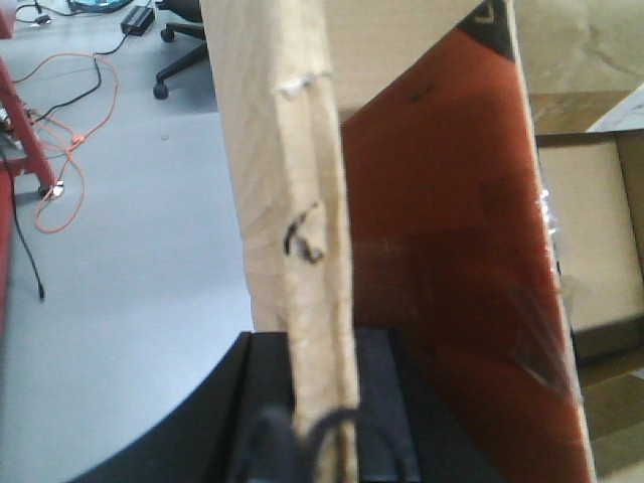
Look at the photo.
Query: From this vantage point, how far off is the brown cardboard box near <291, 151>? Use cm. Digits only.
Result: 8.1
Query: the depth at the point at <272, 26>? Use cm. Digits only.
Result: 8.2
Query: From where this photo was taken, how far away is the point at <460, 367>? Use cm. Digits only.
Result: 16.7
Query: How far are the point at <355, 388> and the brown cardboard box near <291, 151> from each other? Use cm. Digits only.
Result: 4.1
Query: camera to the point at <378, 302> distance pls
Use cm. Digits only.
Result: 22.7
